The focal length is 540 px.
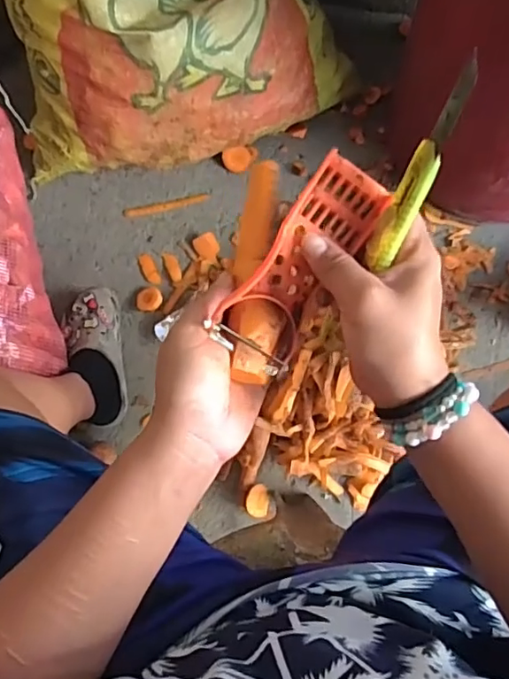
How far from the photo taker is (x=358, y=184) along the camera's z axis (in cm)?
29.6

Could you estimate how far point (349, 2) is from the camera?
1.053 meters

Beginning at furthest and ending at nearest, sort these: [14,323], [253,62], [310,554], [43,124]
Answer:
[43,124] > [253,62] > [14,323] > [310,554]

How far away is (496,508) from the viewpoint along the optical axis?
0.273 m

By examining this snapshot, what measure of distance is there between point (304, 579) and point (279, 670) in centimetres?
13.7

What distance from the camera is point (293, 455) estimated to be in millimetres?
825

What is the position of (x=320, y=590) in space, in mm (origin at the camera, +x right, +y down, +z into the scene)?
(47, 175, 378)

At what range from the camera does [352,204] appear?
0.984 feet

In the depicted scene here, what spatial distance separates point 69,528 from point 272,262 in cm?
18.4

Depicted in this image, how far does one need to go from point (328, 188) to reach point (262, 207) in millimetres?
48

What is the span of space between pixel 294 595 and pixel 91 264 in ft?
2.327

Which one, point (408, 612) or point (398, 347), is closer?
point (398, 347)

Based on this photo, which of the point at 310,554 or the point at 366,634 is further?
the point at 310,554

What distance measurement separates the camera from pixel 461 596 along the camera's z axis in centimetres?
38.5

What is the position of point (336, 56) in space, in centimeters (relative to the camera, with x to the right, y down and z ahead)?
(14.3, -48.9, 93.2)

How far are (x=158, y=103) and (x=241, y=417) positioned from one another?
631 mm

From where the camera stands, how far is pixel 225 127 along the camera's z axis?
33.56 inches

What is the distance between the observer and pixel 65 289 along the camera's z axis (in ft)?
3.013

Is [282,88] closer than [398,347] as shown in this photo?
No

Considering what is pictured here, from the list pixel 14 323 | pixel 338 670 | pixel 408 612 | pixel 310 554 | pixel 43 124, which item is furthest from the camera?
pixel 43 124

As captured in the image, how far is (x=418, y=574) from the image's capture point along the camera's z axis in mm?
393

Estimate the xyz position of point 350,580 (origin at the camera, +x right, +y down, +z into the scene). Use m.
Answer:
(0.069, 0.173, 0.388)

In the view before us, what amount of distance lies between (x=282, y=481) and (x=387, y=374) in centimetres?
58.7
